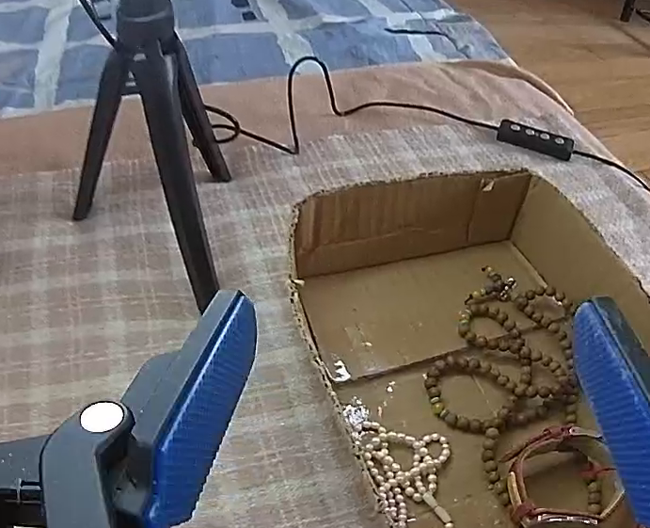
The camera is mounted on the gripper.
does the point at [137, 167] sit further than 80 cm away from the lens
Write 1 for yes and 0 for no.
0
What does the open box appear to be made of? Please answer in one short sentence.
The open box appears to be made of brown corrugated cardboard.
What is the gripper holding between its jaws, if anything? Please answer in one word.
Nothing
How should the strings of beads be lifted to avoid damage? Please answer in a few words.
Gently, without pulling on tangles.
